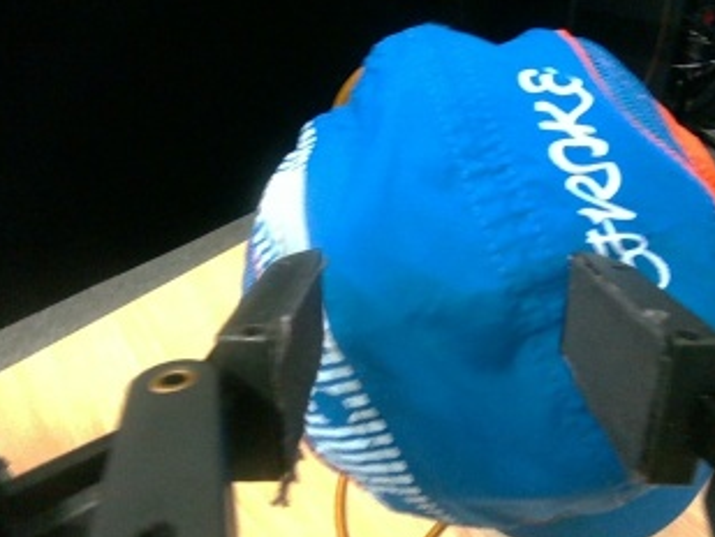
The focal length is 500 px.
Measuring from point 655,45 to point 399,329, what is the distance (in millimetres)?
1335

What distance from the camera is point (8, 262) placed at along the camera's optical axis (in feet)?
3.71

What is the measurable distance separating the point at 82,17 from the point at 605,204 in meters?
1.06

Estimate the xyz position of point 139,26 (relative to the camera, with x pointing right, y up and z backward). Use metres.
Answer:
(-0.407, 0.456, -0.973)

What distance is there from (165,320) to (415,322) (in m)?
0.38

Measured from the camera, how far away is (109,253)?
122.2 centimetres

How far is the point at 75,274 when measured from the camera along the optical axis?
47.94 inches

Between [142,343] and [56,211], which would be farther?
[56,211]

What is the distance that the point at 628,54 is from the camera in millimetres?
1196

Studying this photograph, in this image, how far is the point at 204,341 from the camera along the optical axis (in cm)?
42.9

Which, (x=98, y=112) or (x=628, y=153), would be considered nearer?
(x=628, y=153)

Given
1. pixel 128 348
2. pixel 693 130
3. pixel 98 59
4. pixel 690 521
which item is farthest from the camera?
pixel 693 130

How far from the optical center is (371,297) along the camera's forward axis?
13.1 cm

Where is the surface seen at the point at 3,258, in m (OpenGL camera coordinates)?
(-0.748, 0.022, -1.118)

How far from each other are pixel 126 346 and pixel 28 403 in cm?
7.8

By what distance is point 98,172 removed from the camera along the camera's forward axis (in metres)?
1.10

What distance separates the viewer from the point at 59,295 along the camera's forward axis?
123.7cm

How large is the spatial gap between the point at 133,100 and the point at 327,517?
0.99m

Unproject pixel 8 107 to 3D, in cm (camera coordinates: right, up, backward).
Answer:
(-63.2, 29.3, -95.7)

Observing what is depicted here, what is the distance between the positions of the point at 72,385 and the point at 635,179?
0.43m

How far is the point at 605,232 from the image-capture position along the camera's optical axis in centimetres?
12.1

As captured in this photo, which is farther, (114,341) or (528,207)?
(114,341)

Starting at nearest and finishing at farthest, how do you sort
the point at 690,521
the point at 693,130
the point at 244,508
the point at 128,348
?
the point at 690,521, the point at 244,508, the point at 128,348, the point at 693,130
